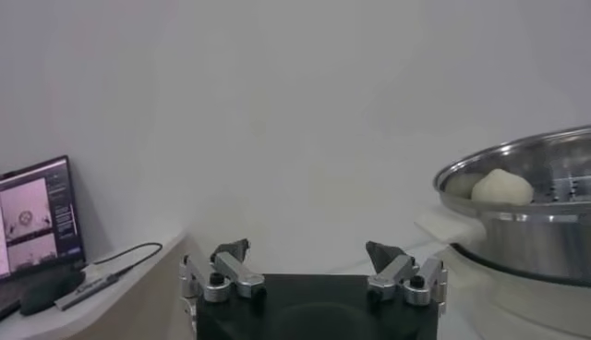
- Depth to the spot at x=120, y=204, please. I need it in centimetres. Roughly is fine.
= 71
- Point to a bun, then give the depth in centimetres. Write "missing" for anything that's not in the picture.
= x=502, y=187, 42 cm
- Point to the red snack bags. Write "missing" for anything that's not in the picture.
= missing
